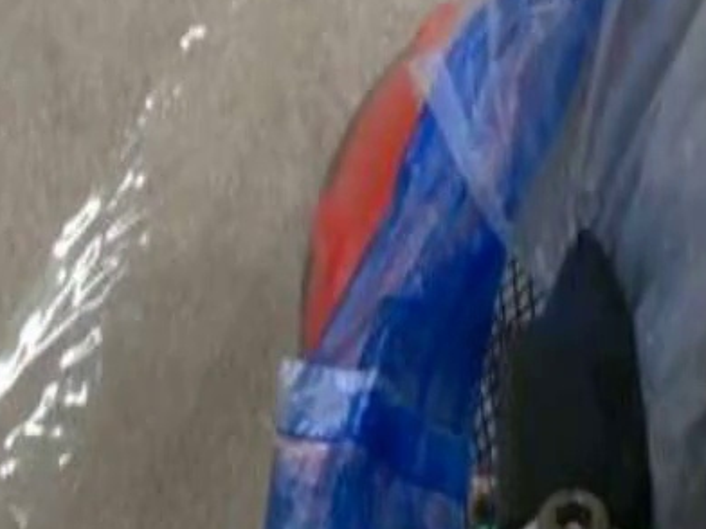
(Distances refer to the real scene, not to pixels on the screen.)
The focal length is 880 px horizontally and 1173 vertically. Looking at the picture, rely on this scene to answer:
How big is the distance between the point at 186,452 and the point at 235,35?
0.139 metres

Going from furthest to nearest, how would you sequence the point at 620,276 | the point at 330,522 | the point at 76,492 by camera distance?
1. the point at 76,492
2. the point at 330,522
3. the point at 620,276

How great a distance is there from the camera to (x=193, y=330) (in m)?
0.394

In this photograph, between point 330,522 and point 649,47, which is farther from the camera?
point 330,522

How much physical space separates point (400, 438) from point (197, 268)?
26.1 centimetres

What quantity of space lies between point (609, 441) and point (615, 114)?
38 mm

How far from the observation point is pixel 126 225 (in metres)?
0.388

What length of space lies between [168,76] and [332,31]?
0.253 ft

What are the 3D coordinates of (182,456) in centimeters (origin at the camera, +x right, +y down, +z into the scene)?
(-6.9, 6.1, 38.9)

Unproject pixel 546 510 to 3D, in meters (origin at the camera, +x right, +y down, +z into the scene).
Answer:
(0.021, 0.020, 0.092)

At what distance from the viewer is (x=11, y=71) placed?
1.237 ft

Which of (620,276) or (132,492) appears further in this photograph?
(132,492)

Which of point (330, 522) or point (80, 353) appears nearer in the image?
point (330, 522)

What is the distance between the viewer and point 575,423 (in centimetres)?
10.4

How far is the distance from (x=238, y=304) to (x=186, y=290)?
0.022 m

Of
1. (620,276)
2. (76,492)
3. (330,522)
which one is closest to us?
(620,276)

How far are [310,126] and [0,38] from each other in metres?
0.125

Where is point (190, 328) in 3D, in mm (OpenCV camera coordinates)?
(-67, 21, 394)

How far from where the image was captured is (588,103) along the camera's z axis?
127mm

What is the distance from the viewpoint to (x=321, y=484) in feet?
0.492

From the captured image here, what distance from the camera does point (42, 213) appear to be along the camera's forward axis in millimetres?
377

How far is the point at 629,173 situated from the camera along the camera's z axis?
11.4cm

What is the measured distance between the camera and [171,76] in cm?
39.9
